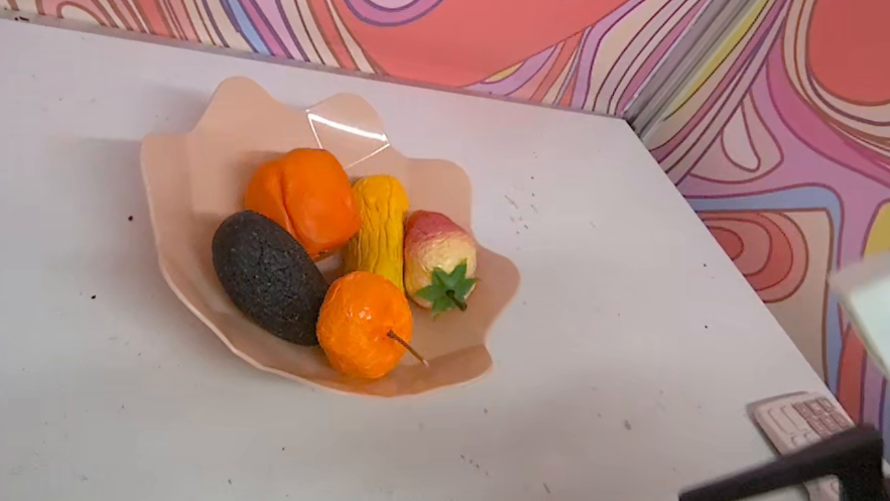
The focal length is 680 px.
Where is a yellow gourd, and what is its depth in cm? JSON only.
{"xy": [371, 250], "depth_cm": 44.9}
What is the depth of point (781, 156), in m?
0.81
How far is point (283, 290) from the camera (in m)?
0.39
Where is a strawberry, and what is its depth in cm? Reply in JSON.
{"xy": [438, 250], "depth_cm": 44.0}
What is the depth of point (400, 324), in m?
0.39
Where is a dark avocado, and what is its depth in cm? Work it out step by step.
Location: (270, 279)
Edges: (219, 227), (316, 323)
Apparent size = √((316 − 219)² + (323 − 227)²) = 136 px
Actual size ≈ 7.6 cm
Depth = focal length × actual size ÷ apparent size = 680 × 7.6 ÷ 136 = 38.0 cm
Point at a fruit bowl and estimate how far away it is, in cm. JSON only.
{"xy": [197, 166], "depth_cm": 43.9}
